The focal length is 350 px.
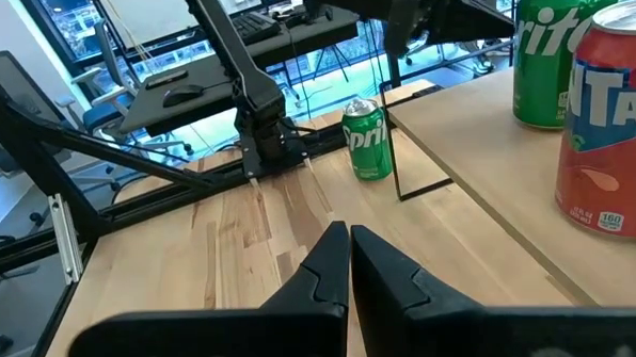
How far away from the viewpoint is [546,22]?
0.25 m

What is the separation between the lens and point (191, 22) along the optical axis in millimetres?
2866

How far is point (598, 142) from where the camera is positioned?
0.583 ft

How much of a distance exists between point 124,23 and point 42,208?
1627 millimetres

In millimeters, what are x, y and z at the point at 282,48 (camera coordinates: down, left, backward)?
(-369, 101, -978)

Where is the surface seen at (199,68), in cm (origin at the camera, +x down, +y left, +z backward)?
(-40.0, 43.2, -126.0)

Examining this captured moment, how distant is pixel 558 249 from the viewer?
0.21 m

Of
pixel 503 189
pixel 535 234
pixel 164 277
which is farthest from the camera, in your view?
pixel 164 277

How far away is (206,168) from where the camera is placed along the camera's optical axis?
757mm

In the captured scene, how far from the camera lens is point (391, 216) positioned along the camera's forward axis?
0.49 m

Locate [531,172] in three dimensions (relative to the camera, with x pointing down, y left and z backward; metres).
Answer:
(-0.005, -0.169, -0.269)

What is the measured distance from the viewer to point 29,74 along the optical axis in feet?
8.42

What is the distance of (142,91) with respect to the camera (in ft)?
4.10

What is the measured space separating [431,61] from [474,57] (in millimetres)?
367

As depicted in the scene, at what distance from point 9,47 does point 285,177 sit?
3158 mm

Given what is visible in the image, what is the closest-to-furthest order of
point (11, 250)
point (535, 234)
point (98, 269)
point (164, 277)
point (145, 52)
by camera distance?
1. point (535, 234)
2. point (164, 277)
3. point (98, 269)
4. point (11, 250)
5. point (145, 52)

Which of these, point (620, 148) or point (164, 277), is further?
point (164, 277)

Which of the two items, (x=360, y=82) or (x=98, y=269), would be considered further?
(x=360, y=82)

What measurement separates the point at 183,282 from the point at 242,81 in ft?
1.08

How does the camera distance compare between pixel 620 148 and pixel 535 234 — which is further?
pixel 535 234

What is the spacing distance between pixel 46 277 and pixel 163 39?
1948 mm

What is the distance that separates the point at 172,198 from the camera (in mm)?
664

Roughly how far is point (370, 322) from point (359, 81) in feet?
10.94
